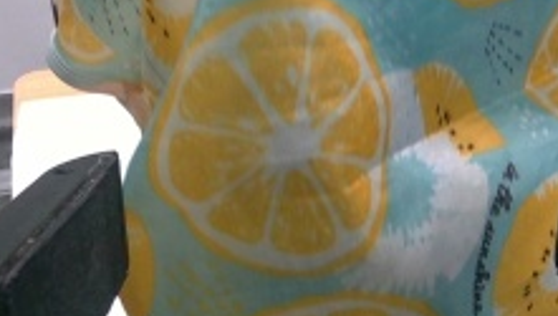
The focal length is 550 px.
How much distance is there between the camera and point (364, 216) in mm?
99

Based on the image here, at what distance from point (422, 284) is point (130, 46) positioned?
0.10 meters

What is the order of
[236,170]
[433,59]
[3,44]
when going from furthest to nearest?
[3,44] > [433,59] > [236,170]

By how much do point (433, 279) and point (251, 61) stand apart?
5.9 cm

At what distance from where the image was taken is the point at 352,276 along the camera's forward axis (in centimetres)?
10.4

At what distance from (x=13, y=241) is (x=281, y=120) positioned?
0.04m

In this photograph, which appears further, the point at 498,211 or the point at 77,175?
the point at 498,211

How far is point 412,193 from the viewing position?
0.11m

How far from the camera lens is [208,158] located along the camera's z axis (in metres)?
0.09

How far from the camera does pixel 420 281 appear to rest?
10.9 centimetres

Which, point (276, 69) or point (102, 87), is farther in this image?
point (102, 87)

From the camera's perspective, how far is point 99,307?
0.283 ft

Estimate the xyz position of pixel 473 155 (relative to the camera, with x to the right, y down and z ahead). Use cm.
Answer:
(4.3, -0.1, 12.0)

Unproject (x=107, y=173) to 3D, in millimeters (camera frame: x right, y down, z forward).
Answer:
(-28, 2, 89)

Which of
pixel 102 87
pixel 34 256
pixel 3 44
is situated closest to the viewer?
pixel 34 256

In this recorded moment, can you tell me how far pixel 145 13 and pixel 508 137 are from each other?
89mm

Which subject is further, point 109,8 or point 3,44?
point 3,44

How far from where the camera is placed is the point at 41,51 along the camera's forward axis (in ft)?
4.81

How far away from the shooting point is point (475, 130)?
0.12 meters

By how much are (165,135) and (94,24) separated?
0.07 metres

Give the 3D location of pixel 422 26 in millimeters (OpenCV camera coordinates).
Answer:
(30, -27, 112)

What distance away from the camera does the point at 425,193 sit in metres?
0.11

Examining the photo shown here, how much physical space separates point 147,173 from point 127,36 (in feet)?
0.21
